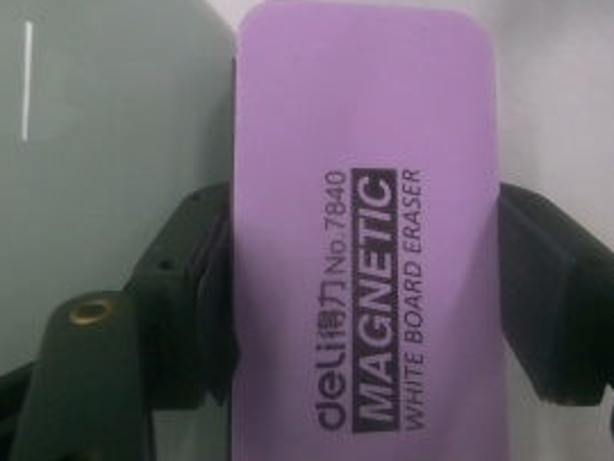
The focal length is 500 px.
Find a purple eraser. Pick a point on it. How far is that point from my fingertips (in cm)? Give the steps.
Where the fingertips would meet: at (353, 221), depth ≈ 11.4 cm
Purple eraser: at (369, 378), depth ≈ 7.8 cm
Ahead = object depth - fingertip depth = 7.8 - 11.4 = -3.6 cm
Right of the fingertips ≈ 0.0 cm
Down from the fingertips ≈ 2.2 cm
Straight-line distance = √(ahead² + right² + down²) = √((-3.6)² + 0.0² + 2.2²) = 4.2 cm
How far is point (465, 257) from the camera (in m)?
0.083
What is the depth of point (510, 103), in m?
0.184
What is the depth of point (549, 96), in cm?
18.2
